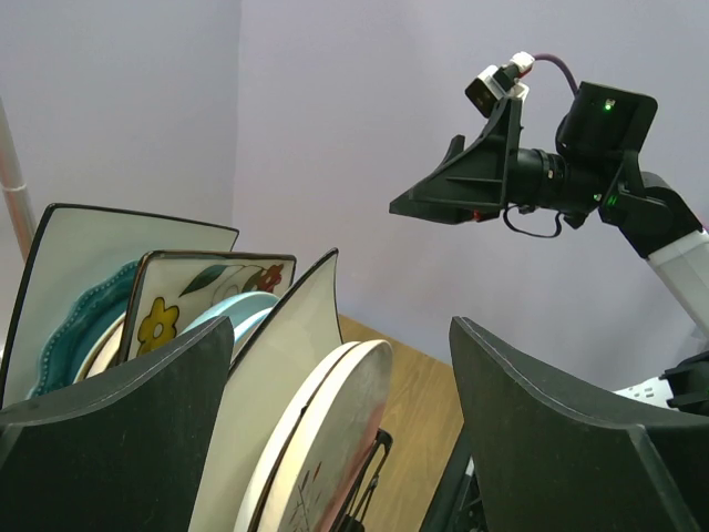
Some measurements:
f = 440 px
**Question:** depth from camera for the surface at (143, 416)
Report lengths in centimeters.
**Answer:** About 9.0cm

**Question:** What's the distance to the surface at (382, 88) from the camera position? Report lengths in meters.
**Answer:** About 0.828m

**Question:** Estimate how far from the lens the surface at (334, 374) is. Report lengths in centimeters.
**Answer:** About 29.2cm

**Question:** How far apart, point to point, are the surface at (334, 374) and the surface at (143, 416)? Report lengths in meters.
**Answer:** About 0.208m

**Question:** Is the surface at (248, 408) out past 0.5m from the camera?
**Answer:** No

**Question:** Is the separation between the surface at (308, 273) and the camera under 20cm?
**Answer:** No

